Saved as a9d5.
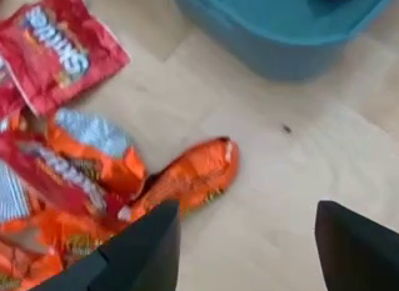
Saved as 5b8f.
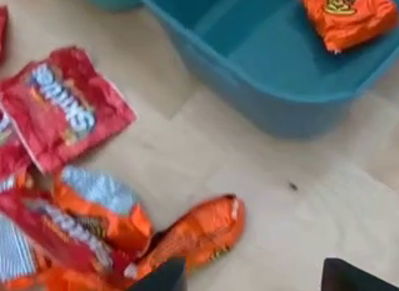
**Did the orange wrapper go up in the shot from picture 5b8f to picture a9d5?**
Yes

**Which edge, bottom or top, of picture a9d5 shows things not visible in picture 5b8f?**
Bottom

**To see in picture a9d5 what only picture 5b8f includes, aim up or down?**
Up

